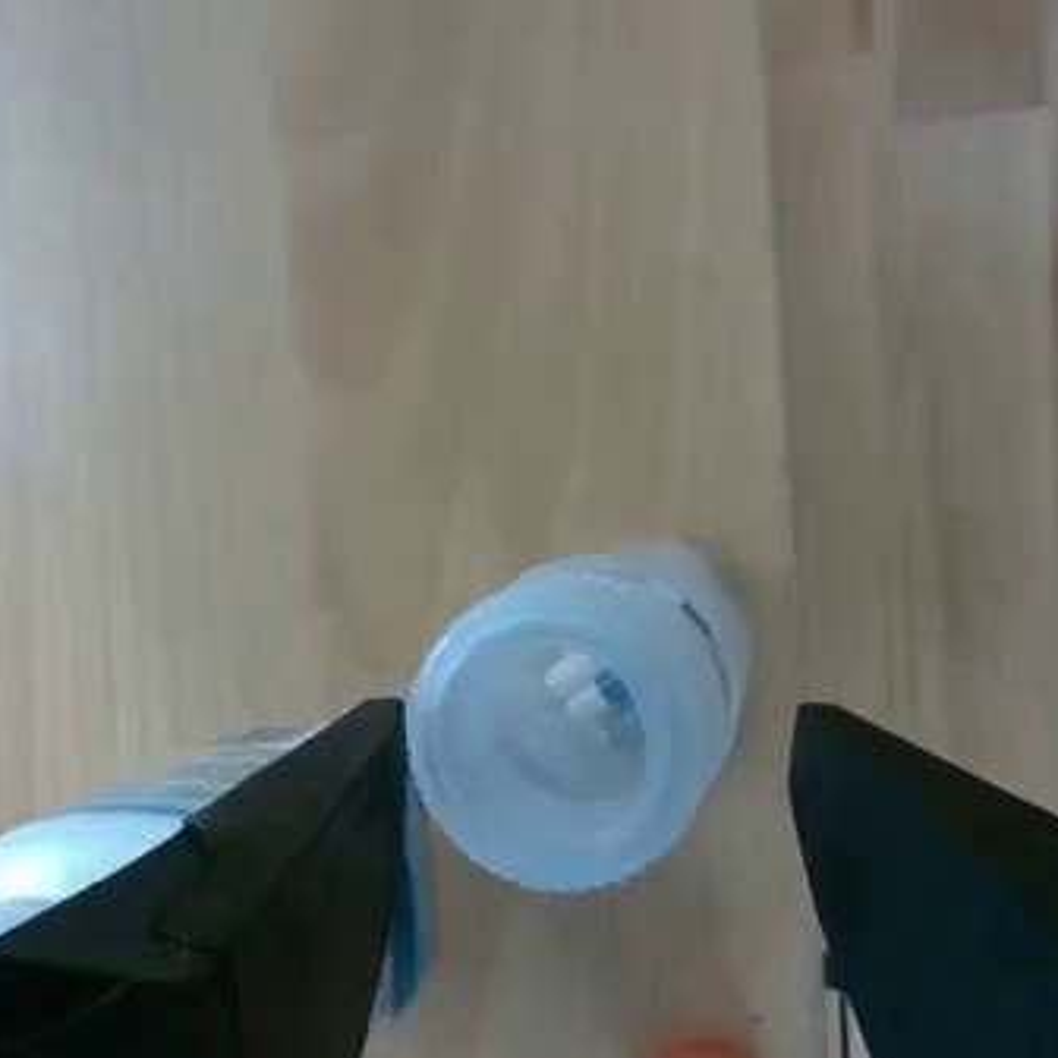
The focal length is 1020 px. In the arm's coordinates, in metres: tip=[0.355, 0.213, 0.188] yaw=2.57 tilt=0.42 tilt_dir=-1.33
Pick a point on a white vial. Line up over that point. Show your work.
White vial: at (577, 688)
Going straight down, the gripper lands at: (620, 753)
Gap right in the picture ≈ -0.003 m
Gap up in the picture ≈ 0.007 m
Picture right, in the arm's axes = (cos(yaw), sin(yaw)) = (cos(2.57), sin(2.57)) = (-0.841, 0.541)
Picture up, in the arm's axes = (-sin(yaw), cos(yaw)) = (-0.541, -0.841)
Move = gap right · picture right + gap up · picture up = -0.003 · (-0.841, 0.541) + 0.007 · (-0.541, -0.841) = (-0.001, -0.008) m
Goal = tip + move = (0.355, 0.213) + (-0.001, -0.008) = (0.354, 0.205) m
Length of the move = √((-0.001)² + (-0.008)²) = 0.008 m
Already lined up (within 0.02 m)? 0.008 < 0.02, so yes
